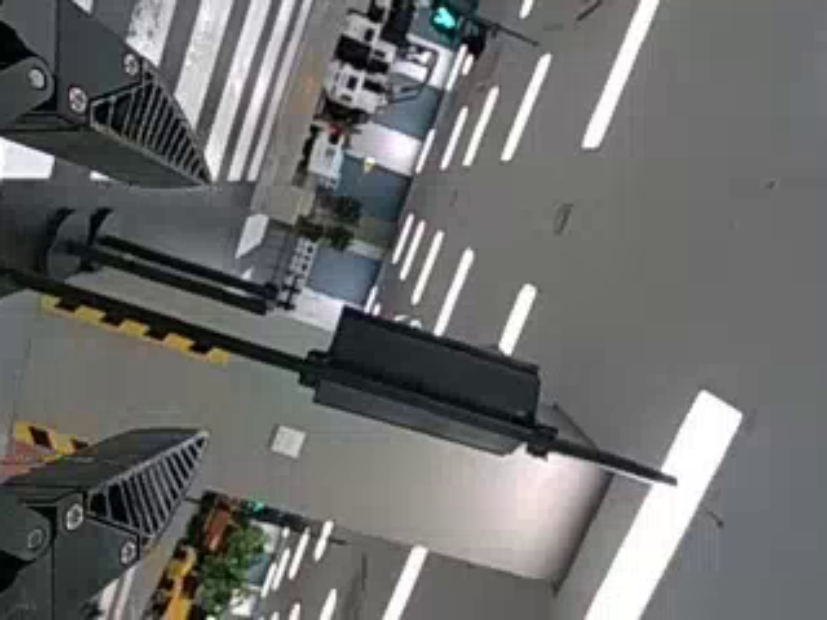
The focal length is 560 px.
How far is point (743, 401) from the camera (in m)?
2.07
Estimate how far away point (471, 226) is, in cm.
739.9
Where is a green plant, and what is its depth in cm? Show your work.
Position in the image: (226, 567)
Edges: (207, 557), (246, 578)
Apparent span = sqrt((246 - 207)**2 + (578 - 557)**2) = 44 px
True span ~ 72.2 cm
Distance = focal length * true span / apparent span = 560 * 72.2 / 44 = 918.9 cm
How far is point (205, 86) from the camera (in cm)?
340.4
